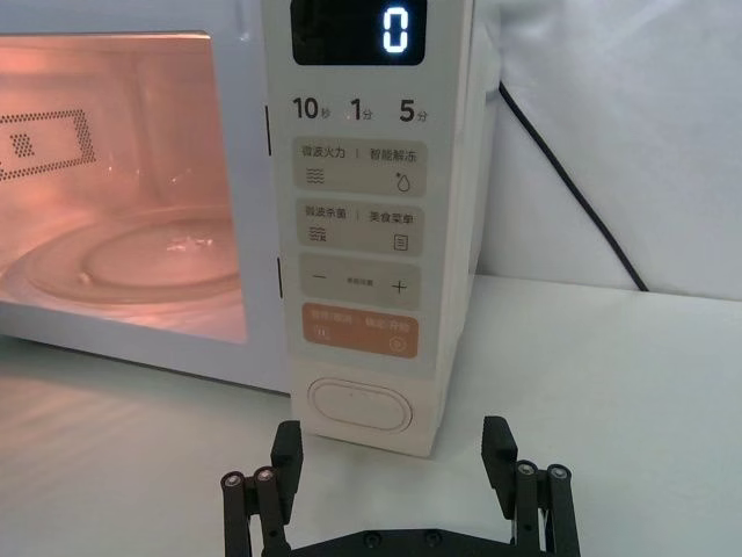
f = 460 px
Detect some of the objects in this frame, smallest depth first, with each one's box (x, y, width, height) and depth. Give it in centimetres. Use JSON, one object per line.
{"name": "white microwave oven", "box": [0, 0, 500, 455], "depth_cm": 20.9}
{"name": "glass turntable plate", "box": [23, 208, 217, 97], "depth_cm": 42.7}
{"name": "black power cord", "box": [499, 82, 150, 210], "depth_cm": 43.8}

